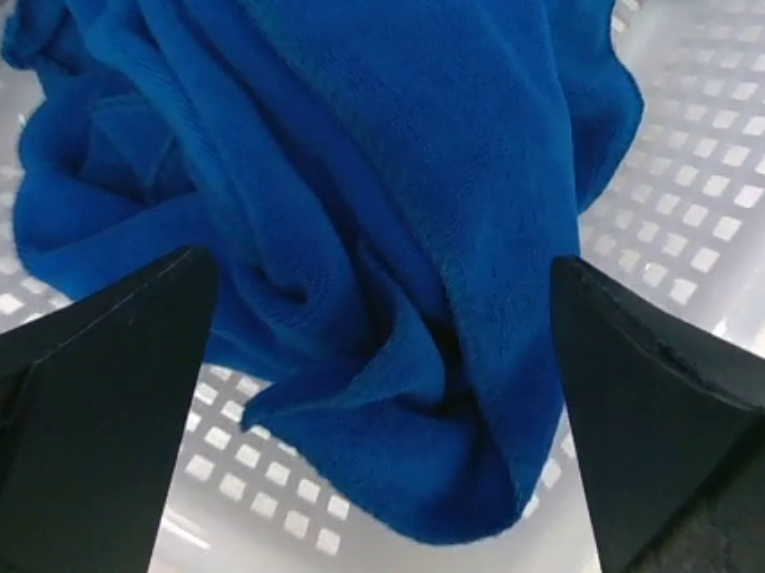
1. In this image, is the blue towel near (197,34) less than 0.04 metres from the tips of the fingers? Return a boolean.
False
